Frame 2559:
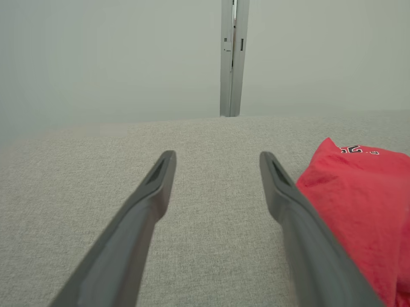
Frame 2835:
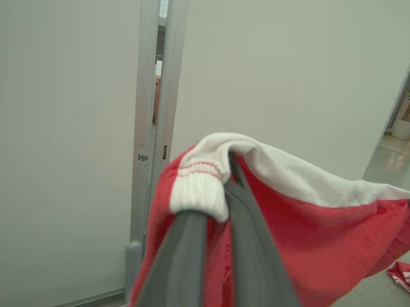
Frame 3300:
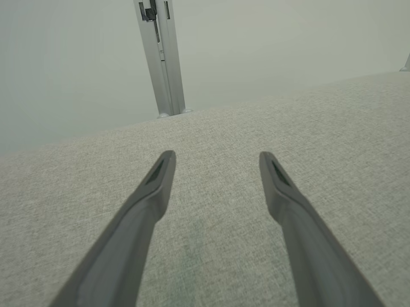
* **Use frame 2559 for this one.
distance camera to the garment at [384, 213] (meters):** 0.149
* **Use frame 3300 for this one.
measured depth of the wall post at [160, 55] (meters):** 0.504
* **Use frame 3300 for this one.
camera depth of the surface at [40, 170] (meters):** 0.200
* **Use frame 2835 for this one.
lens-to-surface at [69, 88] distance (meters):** 0.367
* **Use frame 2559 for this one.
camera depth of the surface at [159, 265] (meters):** 0.189
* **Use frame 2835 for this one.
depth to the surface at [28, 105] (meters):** 0.351
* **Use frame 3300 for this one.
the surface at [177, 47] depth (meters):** 0.505
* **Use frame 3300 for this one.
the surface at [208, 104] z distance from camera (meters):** 0.616
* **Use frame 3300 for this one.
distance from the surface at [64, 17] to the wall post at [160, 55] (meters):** 0.205
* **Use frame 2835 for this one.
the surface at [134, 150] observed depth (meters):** 0.462
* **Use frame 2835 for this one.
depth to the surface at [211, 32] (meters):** 0.428
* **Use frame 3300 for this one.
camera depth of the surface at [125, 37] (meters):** 0.460
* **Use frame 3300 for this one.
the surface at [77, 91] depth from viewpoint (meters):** 0.489
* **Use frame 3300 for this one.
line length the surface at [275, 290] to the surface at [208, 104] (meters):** 0.558
